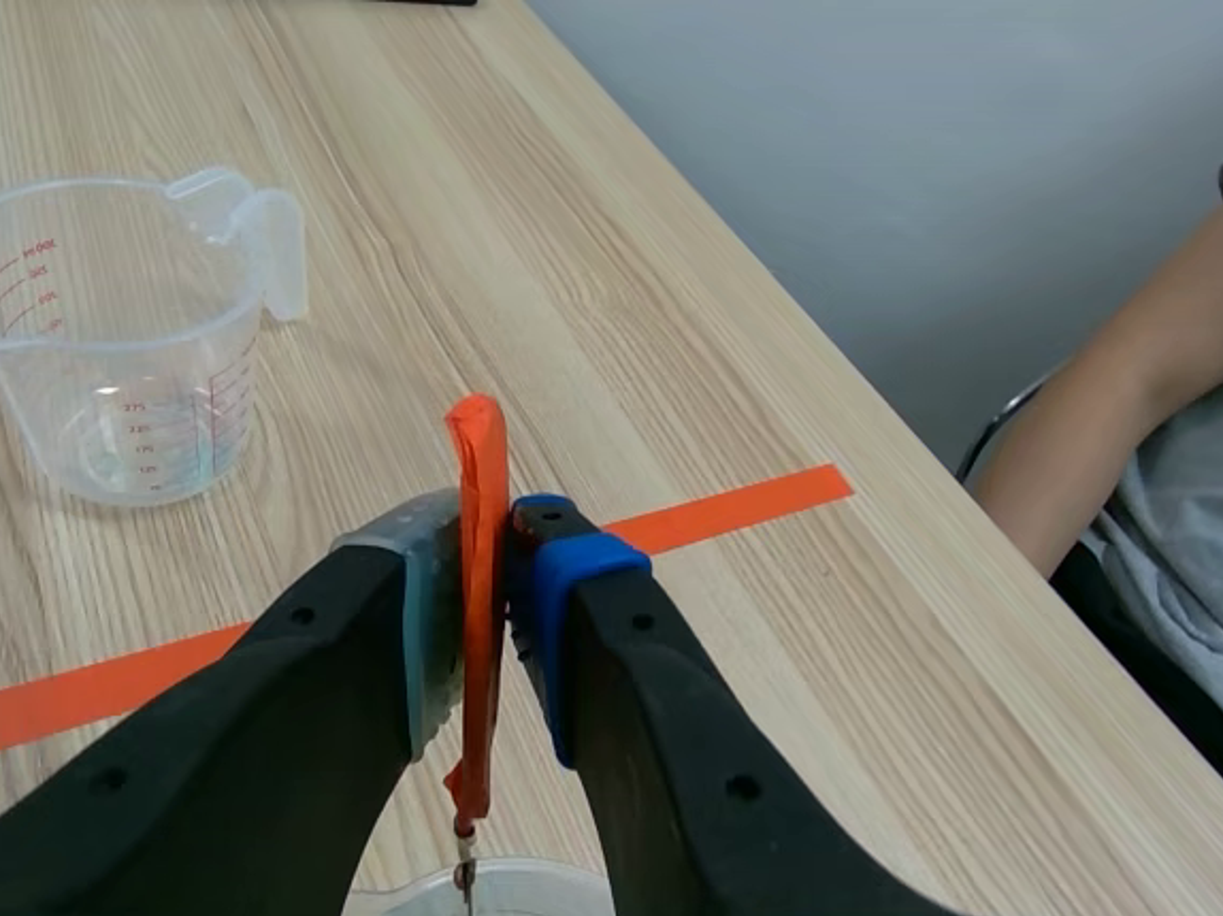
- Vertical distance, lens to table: 27 centimeters
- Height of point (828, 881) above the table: 22 centimeters
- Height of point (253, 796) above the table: 20 centimeters
